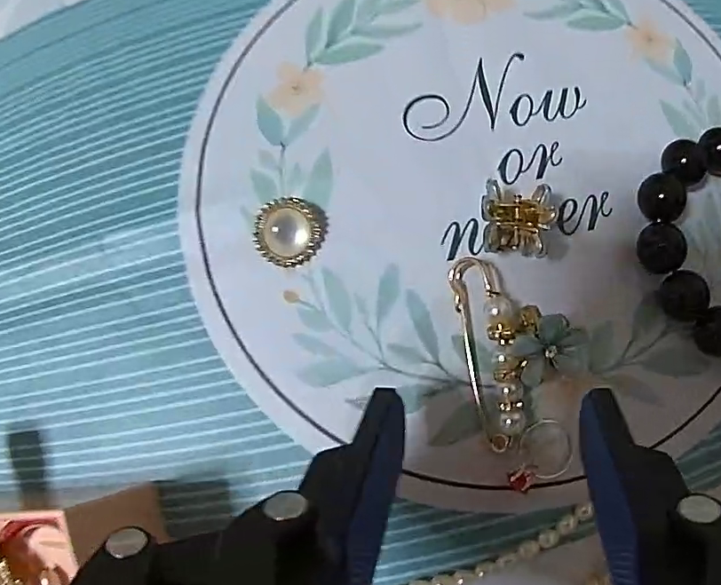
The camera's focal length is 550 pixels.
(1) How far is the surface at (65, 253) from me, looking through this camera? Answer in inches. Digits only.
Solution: 6.6
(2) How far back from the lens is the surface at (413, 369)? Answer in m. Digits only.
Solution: 0.149
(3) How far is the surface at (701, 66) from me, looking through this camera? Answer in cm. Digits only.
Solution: 15.8
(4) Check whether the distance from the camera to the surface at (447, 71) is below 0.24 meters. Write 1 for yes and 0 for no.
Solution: 1
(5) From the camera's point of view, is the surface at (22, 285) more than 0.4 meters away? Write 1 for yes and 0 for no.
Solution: 0
